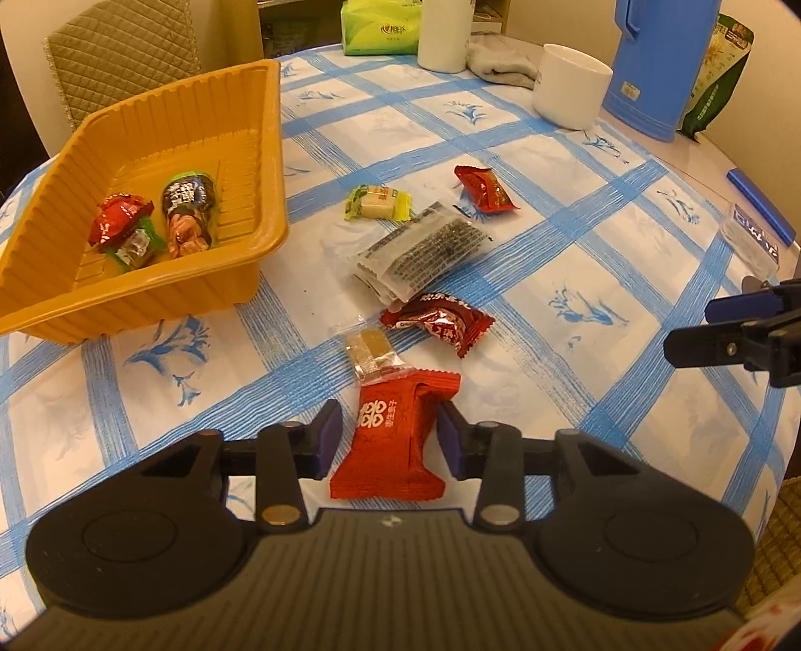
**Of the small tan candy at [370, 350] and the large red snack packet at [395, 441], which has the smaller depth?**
The large red snack packet, it seems.

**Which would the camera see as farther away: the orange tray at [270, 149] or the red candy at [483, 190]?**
The red candy is further away.

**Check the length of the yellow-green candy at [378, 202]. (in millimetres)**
It comes to about 46 mm.

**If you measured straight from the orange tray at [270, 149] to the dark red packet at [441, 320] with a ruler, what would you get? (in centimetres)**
~13.1 cm

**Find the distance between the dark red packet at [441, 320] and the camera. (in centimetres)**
About 18.3 cm from the camera.

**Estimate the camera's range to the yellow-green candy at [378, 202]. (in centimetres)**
About 24.2 cm from the camera.

